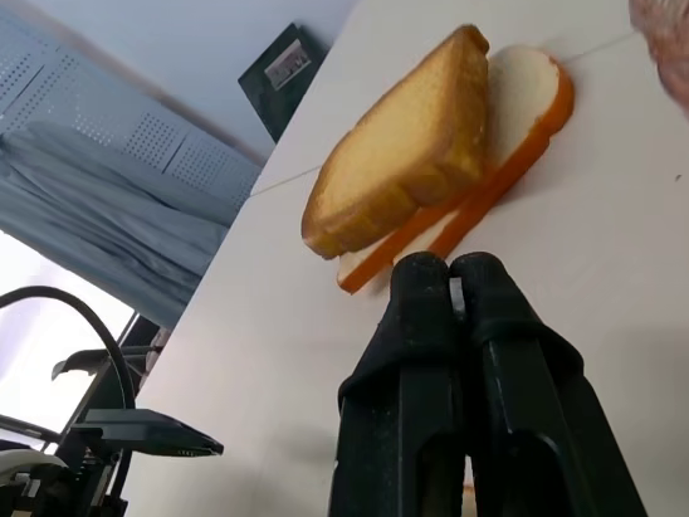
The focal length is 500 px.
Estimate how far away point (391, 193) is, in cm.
24.1
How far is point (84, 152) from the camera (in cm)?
128.9
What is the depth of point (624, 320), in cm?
16.0
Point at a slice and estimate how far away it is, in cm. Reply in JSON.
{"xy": [415, 152], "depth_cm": 23.4}
